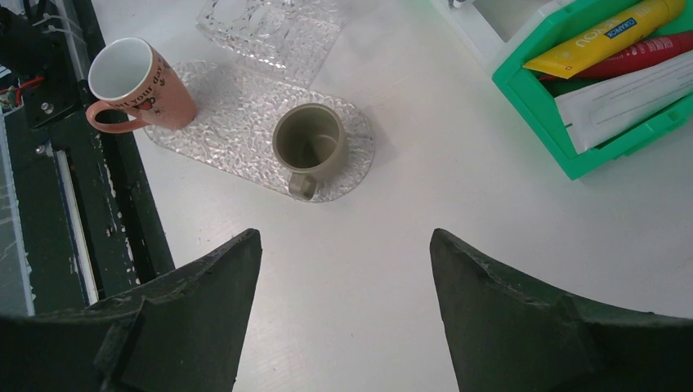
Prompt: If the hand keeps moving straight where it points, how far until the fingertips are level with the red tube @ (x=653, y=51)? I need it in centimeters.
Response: 20.8 cm.

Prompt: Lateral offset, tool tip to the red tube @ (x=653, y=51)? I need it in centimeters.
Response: Right 26.7 cm.

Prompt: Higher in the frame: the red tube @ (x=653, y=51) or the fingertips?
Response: The red tube @ (x=653, y=51).

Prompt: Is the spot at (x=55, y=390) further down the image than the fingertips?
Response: Yep.

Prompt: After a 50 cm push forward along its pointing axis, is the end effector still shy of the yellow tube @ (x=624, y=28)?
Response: Nope.

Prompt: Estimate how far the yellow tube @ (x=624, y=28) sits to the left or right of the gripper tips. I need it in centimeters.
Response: Right 22.9 cm.

